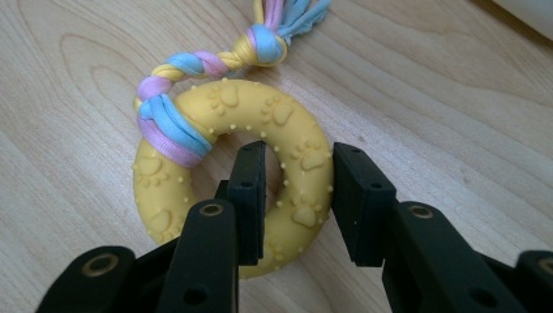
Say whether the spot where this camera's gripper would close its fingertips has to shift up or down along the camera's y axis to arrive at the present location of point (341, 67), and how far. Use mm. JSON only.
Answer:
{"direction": "up", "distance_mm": 46}

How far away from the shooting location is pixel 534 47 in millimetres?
127

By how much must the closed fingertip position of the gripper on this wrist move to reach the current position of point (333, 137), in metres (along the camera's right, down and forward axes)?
(0.016, -0.015, 0.010)

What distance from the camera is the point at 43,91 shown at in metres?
0.124

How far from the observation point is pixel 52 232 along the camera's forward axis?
4.56 inches

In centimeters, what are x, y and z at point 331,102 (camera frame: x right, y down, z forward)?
(2.4, -2.4, 12.4)

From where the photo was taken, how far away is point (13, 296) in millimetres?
113

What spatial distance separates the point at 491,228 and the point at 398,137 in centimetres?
5.3

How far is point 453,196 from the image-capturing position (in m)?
0.119

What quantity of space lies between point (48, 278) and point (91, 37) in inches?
4.13

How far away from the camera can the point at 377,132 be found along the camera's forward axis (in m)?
0.122

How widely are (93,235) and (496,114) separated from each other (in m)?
0.179

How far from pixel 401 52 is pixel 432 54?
14 mm

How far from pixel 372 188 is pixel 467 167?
75 mm

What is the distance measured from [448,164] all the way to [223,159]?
0.095m

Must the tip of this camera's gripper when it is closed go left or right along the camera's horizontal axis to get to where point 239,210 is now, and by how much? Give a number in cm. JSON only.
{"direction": "left", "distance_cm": 1.8}

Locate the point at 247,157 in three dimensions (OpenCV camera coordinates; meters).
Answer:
(-0.009, 0.000, 0.089)

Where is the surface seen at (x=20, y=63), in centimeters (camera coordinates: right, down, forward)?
(-11.5, -4.2, 12.6)

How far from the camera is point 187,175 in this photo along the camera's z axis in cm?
9.1

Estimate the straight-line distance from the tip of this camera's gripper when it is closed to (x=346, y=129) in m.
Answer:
0.030

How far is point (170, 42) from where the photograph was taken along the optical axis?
128 millimetres

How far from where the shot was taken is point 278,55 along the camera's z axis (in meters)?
0.116
